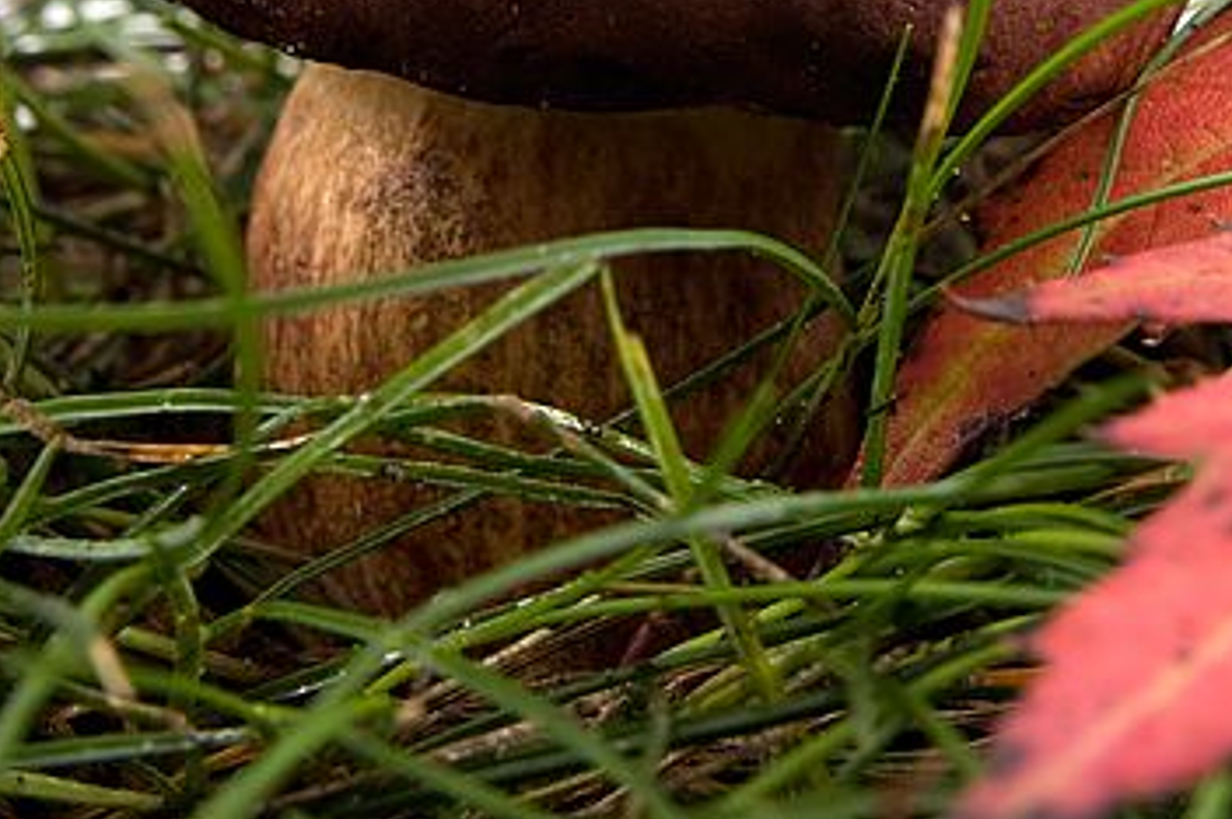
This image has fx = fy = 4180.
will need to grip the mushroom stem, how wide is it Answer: 3.8 cm, roughly.
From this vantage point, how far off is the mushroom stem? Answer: Close to 28.0 cm.
